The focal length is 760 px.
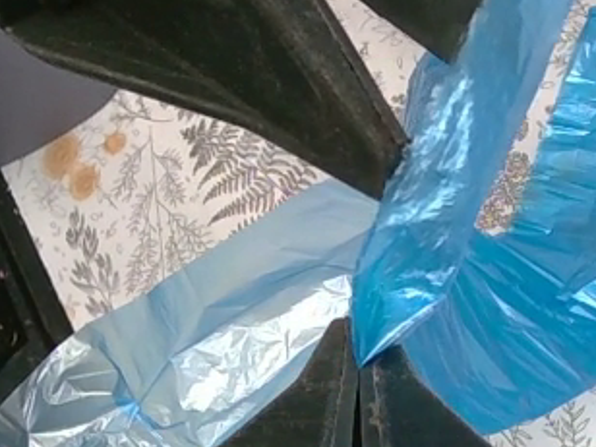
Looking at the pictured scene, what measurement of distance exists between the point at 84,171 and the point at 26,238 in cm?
7.2

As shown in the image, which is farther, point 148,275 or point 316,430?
point 148,275

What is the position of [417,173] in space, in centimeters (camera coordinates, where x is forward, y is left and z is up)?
(11.6, -1.8, 0.8)

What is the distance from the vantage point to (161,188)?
560 mm

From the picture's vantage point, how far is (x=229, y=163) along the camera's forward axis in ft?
1.76

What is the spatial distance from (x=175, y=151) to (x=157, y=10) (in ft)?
1.43

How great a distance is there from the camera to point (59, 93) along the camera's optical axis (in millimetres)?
590

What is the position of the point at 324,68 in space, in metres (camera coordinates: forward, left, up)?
(0.110, -0.004, 0.022)

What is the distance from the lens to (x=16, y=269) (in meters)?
0.61

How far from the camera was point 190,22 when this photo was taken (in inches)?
5.02

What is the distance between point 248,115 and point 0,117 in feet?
1.69

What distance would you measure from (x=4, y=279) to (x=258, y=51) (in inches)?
21.58

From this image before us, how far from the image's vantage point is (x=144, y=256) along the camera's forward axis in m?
0.55

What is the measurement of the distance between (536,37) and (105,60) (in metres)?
0.08

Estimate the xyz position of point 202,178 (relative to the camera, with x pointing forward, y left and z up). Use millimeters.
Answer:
(543, 66, 31)

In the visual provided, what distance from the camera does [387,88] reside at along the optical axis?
0.49 meters

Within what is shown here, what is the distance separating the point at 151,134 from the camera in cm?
58.1

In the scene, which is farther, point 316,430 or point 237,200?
point 237,200

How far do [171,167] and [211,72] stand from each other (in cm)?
43.7

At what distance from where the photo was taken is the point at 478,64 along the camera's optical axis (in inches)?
4.73
